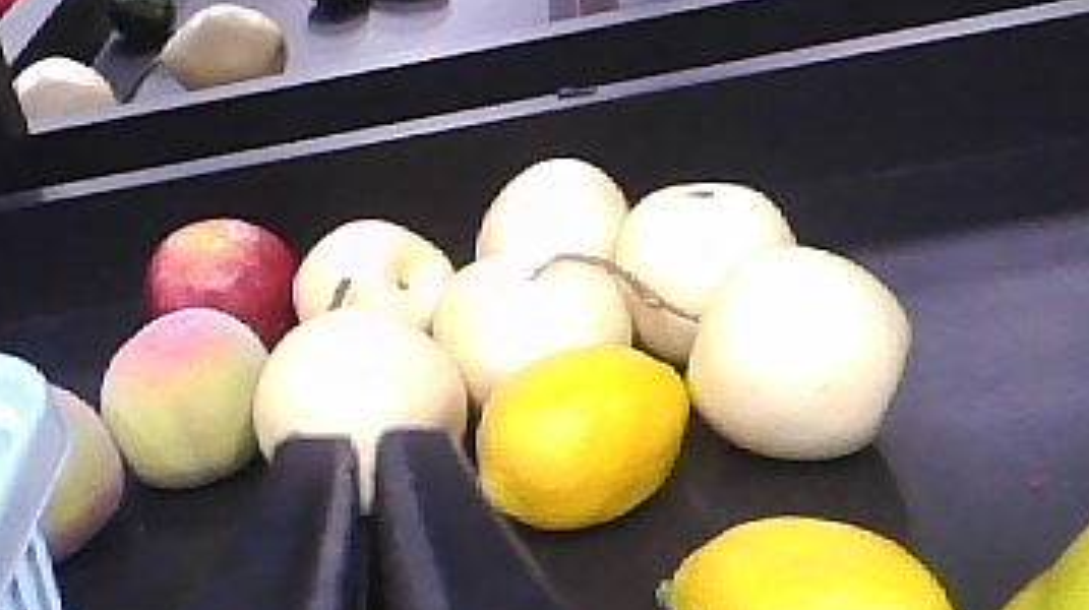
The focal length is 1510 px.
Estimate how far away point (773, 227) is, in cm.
64.3
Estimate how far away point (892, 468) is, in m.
0.57
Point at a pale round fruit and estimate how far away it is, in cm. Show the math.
Position in the image: (803, 337)
Endpoints: (753, 448), (847, 260)
Span in pixels = √((847 - 753)² + (448 - 260)²) = 210 px
Actual span ≈ 8.0 cm
Distance = focal length × actual span / span in pixels = 1510 × 8.0 / 210 = 57.5 cm
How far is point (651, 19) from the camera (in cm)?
88.6
